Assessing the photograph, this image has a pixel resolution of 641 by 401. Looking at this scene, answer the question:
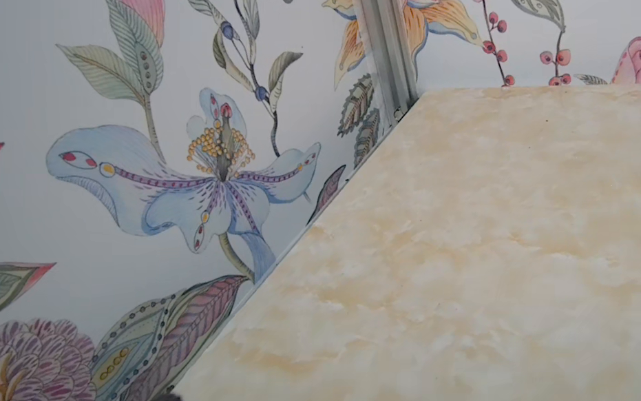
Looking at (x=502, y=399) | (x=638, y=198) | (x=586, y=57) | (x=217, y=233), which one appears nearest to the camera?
(x=502, y=399)

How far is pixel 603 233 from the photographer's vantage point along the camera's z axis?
269 mm

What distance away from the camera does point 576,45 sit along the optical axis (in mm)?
442

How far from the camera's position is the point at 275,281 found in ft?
1.13

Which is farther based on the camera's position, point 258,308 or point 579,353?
point 258,308

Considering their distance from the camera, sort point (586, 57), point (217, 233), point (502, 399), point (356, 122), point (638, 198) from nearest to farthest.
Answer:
1. point (502, 399)
2. point (638, 198)
3. point (217, 233)
4. point (586, 57)
5. point (356, 122)

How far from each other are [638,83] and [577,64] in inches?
2.60

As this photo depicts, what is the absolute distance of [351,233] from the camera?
0.36 m

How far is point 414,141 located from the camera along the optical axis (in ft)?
1.46

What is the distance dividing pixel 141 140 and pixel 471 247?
0.759ft

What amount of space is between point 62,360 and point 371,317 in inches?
7.11

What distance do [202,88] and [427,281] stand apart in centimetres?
21.7

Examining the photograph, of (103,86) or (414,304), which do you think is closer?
(414,304)

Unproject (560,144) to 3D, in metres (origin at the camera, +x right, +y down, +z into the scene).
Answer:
(0.206, -0.045, 0.363)

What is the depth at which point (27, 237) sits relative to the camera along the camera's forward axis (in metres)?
0.29

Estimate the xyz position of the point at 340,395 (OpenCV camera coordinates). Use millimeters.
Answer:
(13, 94, 253)

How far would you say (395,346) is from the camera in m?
0.26

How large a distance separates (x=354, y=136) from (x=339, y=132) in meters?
0.03

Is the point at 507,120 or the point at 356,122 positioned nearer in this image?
the point at 507,120

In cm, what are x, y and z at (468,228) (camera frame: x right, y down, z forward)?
(10.7, 1.9, 31.8)

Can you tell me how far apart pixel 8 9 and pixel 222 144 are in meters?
0.15

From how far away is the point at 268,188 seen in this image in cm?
43.8

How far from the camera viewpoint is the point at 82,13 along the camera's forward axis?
0.994ft
